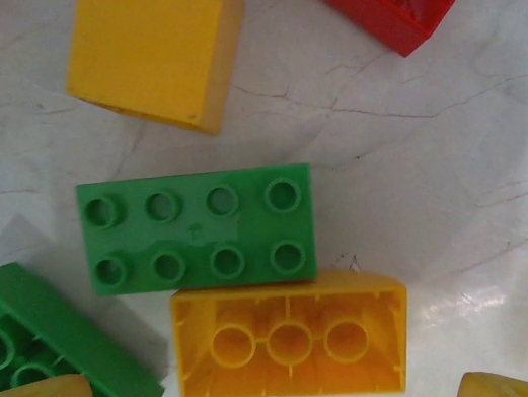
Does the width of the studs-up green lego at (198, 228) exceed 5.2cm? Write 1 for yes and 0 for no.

0

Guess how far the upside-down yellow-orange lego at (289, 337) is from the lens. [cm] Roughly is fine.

I'd say 12cm.

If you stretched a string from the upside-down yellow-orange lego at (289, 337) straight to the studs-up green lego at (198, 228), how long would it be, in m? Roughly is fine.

~0.04m

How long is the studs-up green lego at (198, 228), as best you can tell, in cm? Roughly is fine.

Approximately 6cm.

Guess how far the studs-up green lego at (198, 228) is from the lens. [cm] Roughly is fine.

The camera is 11cm from the studs-up green lego at (198, 228).

